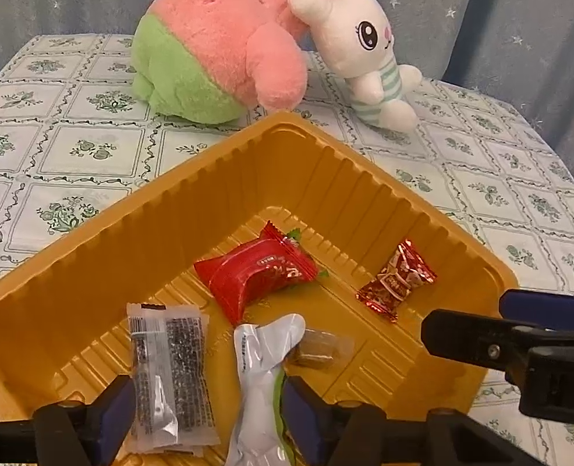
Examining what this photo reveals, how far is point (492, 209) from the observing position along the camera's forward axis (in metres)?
0.427

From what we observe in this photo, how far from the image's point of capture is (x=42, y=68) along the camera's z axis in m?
0.437

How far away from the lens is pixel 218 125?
408mm

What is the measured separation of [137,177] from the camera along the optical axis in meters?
0.335

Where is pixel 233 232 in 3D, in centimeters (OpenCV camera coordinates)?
(-3.9, -0.1, 31.2)

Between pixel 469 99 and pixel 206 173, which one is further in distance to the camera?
pixel 469 99

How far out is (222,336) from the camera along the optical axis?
10.10 inches

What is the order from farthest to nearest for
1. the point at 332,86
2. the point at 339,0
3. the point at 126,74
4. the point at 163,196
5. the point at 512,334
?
the point at 332,86 → the point at 126,74 → the point at 339,0 → the point at 163,196 → the point at 512,334

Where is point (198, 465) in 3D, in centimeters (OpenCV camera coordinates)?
(-4.4, 12.2, 20.2)

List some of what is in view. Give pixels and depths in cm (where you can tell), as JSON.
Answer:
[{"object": "small clear-wrapped sweet", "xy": [318, 351]}, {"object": "pink-and-green plush", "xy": [222, 63], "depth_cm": 33.9}, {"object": "small red foil candy", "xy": [396, 278], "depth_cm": 29.3}, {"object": "gold plastic tray", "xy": [35, 313], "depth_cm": 19.0}, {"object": "white rabbit plush", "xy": [367, 57], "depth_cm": 40.2}, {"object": "red pouch", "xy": [257, 275], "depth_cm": 25.7}]

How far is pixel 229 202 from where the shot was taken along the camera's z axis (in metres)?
0.294

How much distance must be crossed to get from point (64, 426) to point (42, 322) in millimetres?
143

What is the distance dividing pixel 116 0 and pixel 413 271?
27.49 inches

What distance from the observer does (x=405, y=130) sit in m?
0.452

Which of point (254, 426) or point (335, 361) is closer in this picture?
point (254, 426)

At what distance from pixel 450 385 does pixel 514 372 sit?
8.2 centimetres

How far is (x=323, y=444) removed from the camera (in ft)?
0.307

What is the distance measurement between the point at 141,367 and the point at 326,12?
343mm
